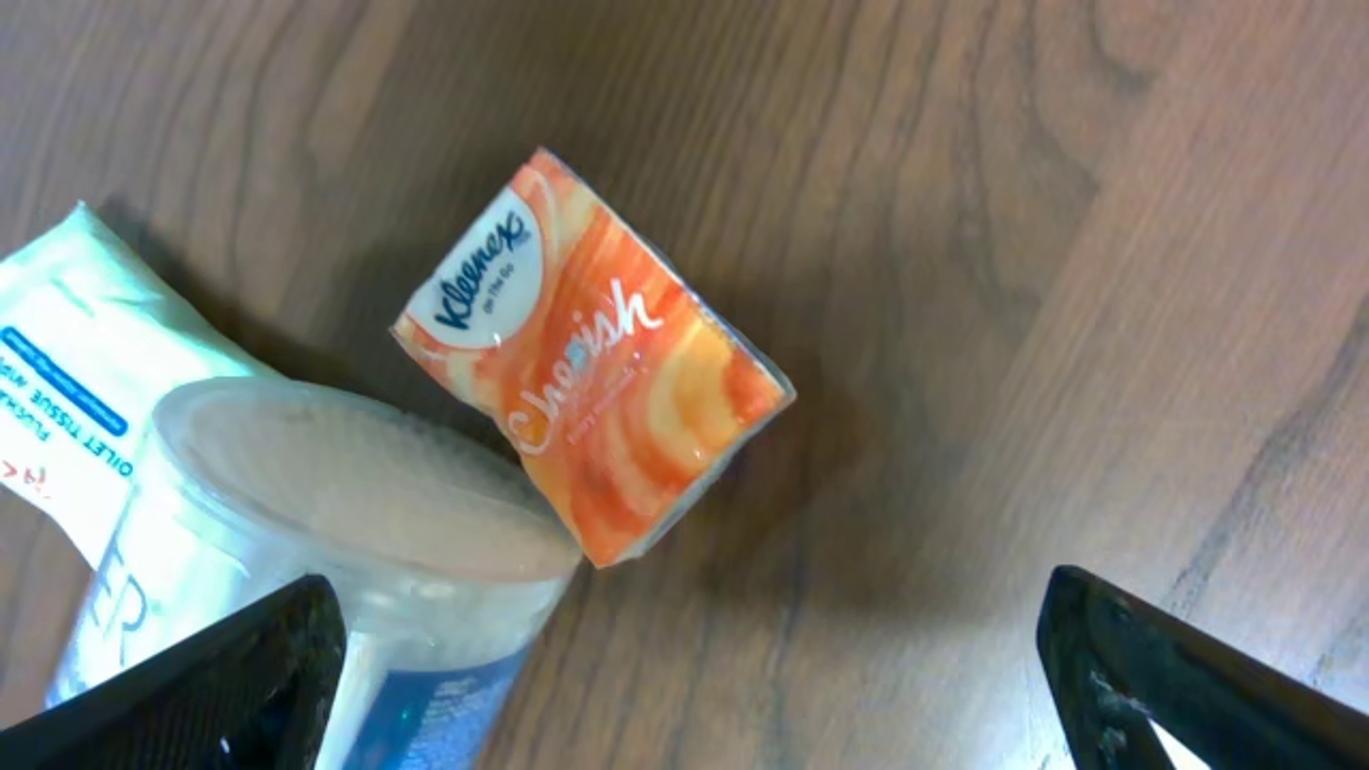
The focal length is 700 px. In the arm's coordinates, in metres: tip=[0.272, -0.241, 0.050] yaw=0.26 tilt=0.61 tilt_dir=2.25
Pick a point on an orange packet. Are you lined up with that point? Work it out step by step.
Orange packet: pixel (559, 328)
Spot straight below the gripper: (755, 574)
Gap right in the image: about -0.034 m
Gap up in the image: about 0.050 m
Image right, in the arm's axes = (cos(yaw), sin(yaw)) = (cos(0.26), sin(0.26)) = (0.966, 0.257)
Image up, in the arm's axes = (-sin(yaw), cos(yaw)) = (-0.257, 0.966)
Move = gap right * image right + gap up * image up = -0.034 * (0.966, 0.257) + 0.050 * (-0.257, 0.966) = (-0.046, 0.040) m
Target = tip + move = (0.272, -0.241) + (-0.046, 0.040) = (0.226, -0.201) m
Length of the move = sqrt((-0.046)^2 + 0.040^2) = 0.061 m
Lined up (within 0.02 m)? 0.061 >= 0.02, so no
